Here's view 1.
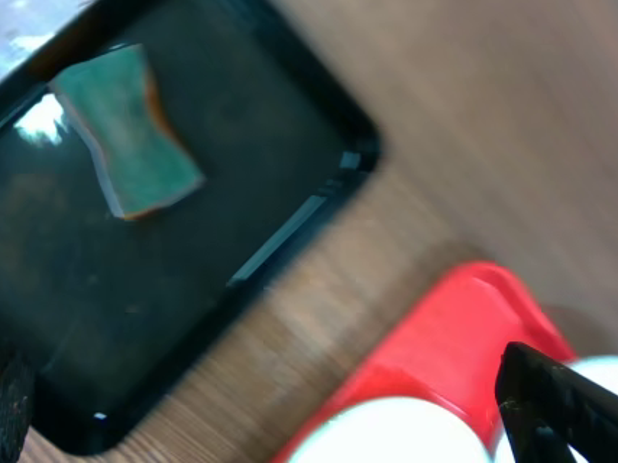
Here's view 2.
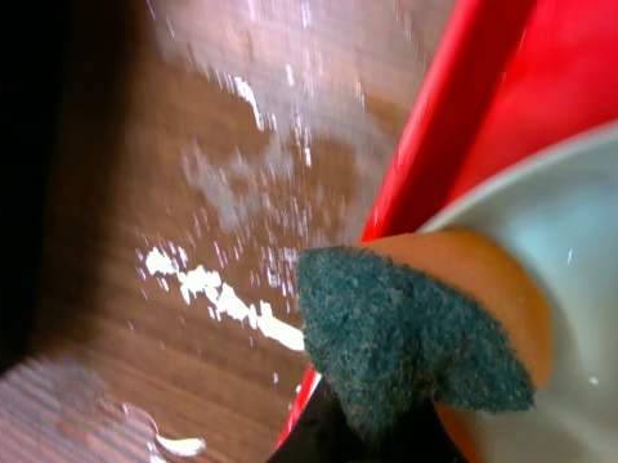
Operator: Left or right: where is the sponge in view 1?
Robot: left
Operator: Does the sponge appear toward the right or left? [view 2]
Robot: right
